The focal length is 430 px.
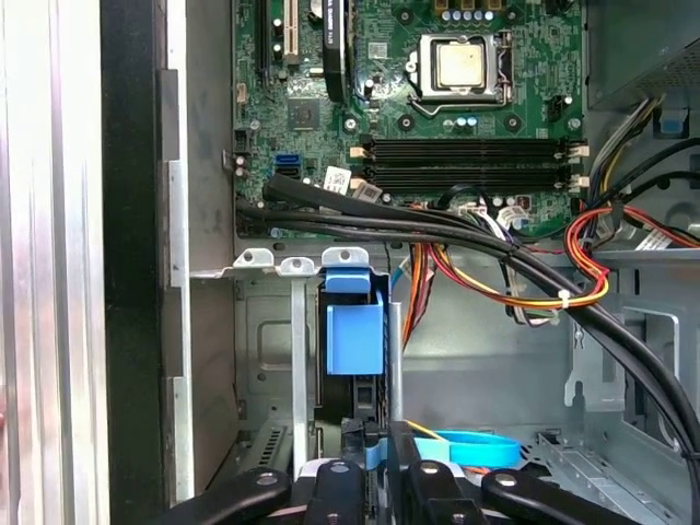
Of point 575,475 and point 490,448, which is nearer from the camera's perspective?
point 490,448

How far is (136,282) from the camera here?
145 millimetres

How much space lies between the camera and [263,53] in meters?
0.297

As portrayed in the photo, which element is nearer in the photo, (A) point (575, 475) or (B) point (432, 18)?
(A) point (575, 475)

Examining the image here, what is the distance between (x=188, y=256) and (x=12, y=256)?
0.255 m

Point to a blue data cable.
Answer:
[471,448]

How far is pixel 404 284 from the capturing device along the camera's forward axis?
31.8 cm

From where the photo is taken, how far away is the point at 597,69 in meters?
0.301

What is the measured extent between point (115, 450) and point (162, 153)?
103 millimetres

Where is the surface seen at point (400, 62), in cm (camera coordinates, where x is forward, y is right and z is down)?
(30.2, 3.5, -14.4)

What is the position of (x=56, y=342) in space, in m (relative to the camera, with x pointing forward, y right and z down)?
(0.320, -0.220, 0.056)

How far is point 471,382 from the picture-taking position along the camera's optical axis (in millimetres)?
320

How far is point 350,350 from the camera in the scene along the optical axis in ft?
0.532

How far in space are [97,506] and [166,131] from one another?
1.024ft

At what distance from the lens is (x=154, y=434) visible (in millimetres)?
146

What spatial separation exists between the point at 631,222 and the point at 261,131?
0.853 ft

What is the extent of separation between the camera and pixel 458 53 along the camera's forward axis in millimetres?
297

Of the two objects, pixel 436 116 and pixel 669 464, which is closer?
pixel 669 464
